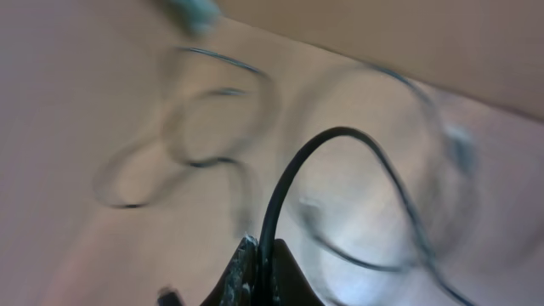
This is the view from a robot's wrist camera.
what depth is the spot at (x=54, y=165) at
Approximately 0.408 meters

Is the spot at (x=227, y=52) nearer the camera than the spot at (x=64, y=93), or is it the reverse?
The spot at (x=64, y=93)

Which of the spot at (x=369, y=109) and the spot at (x=169, y=57) is at the greater distance from the camera?
The spot at (x=169, y=57)

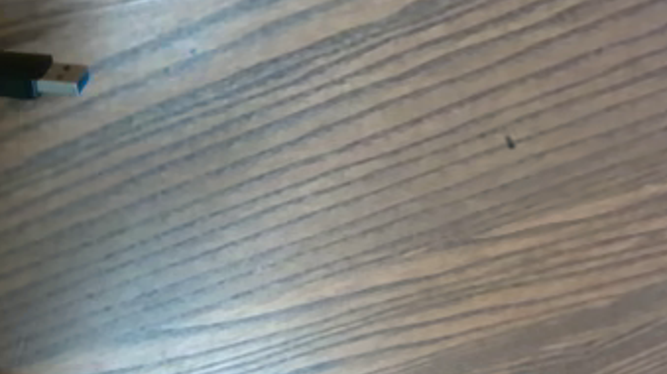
what depth is the table @ (x=422, y=156) at
Approximately 0.267 meters

Is the spot at (x=603, y=187) nearer the camera than the spot at (x=54, y=36), or is it the reverse?
The spot at (x=54, y=36)

Which of the spot at (x=431, y=50) and the spot at (x=12, y=48) is at the greater distance from the camera?
The spot at (x=431, y=50)

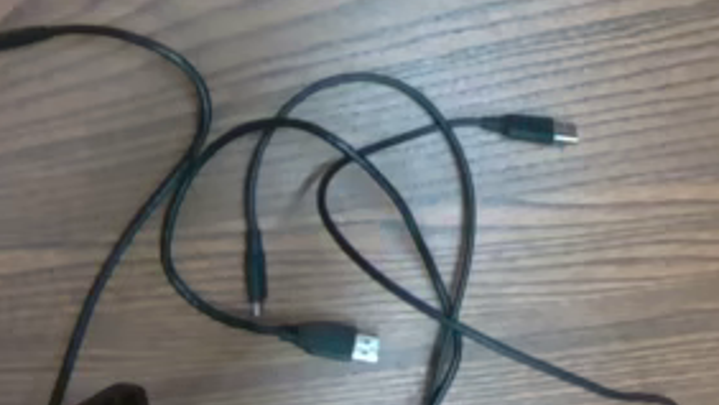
what depth is the small dark plug @ (x=541, y=128) at
Approximately 0.422 meters

